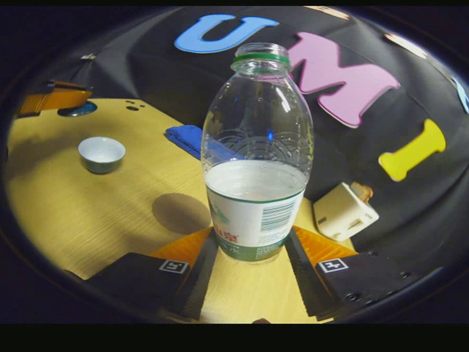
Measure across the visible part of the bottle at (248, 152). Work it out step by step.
Actual span ≈ 6.3 cm
Opposite edges: (201, 152), (313, 152)
Span in pixels = 313 - 201 = 112 px
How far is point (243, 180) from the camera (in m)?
0.088
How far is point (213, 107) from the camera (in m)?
0.085
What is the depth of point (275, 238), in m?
0.114
